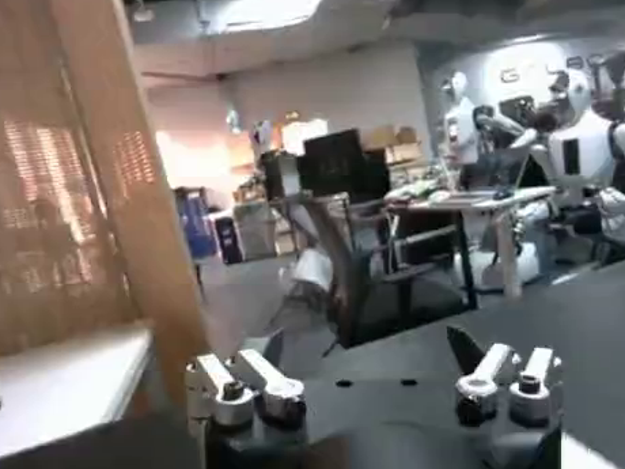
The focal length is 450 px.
[request] From the camera's point of view, how much farther is the surface at <305, 278> than the surface at <578, 143> (cm)? Digits only.
[reply] 152
[request] Depth-wise, how much farther is the surface at <493, 192> than the surface at <128, 229> (cm)? Digits only.
[reply] 68
[request] Say the depth of the surface at <199, 140>. I need it in cm. Digits only.
[reply] 670
[request] Say the depth of the surface at <571, 155>. I need it in cm. Digits only.
[reply] 194
[request] The surface at <48, 127> is how far from the camera (cm)? Digits only.
[reply] 128
